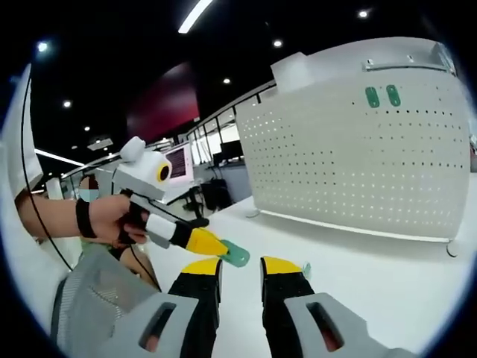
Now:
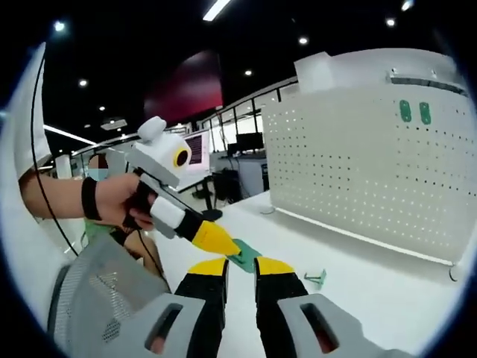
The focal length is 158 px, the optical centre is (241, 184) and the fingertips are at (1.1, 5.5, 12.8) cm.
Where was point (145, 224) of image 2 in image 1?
[139, 238]
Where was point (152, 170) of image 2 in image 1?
[141, 190]
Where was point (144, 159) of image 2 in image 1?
[130, 180]
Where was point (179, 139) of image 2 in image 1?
[160, 155]
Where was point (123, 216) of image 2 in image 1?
[117, 233]
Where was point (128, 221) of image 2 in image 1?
[122, 237]
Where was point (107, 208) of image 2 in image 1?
[102, 226]
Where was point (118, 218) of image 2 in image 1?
[113, 235]
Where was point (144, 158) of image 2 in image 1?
[130, 179]
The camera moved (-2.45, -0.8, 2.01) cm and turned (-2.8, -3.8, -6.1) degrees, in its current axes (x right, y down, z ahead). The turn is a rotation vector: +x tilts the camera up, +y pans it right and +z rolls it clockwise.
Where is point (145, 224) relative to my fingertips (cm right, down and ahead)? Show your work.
Same point in image 1: (139, 238)
Lens distortion: too large to triangulate
Depth by eye ≈ 17.1 cm
Right of the camera ≈ -12.2 cm
Down from the camera ≈ 5.2 cm
From the fingertips = (right, down, depth) - fingertips = (-12.2, 5.2, 17.1) - (1.1, 5.5, 12.8) = (-13.3, -0.3, 4.3) cm
Would closing now pinch that exact spot? no
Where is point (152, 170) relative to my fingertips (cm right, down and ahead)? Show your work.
Same point in image 1: (141, 190)
Lens distortion: too large to triangulate
Depth by eye ≈ 15.4 cm
Right of the camera ≈ -9.8 cm
Down from the camera ≈ -1.5 cm
From the fingertips = (right, down, depth) - fingertips = (-9.8, -1.5, 15.4) - (1.1, 5.5, 12.8) = (-10.9, -7.0, 2.6) cm
Would closing now pinch that exact spot? no
